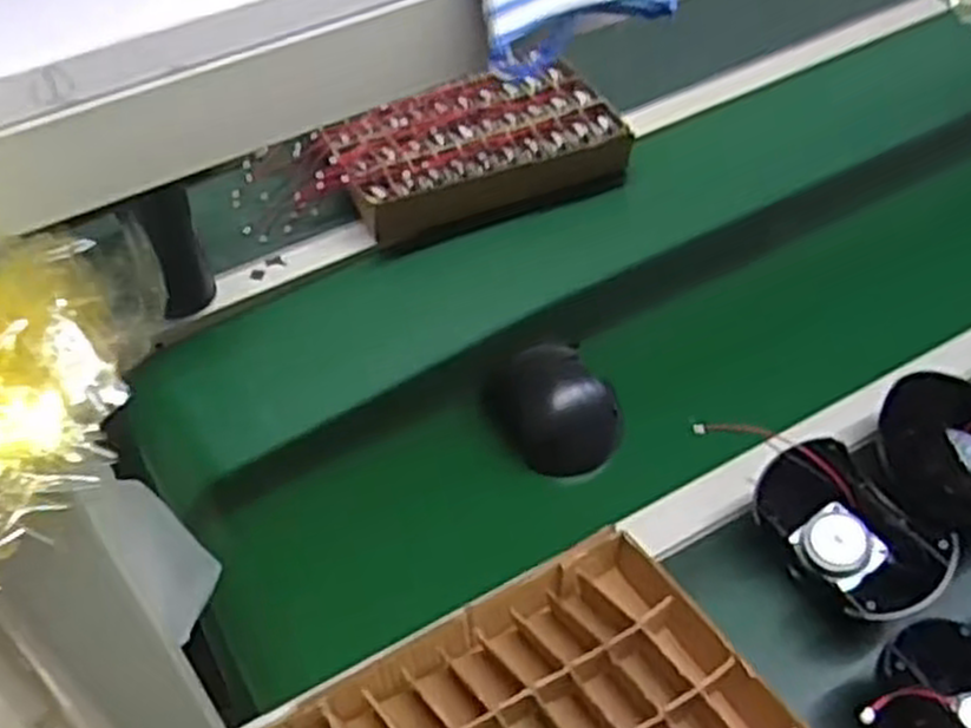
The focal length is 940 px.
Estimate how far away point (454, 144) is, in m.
1.03
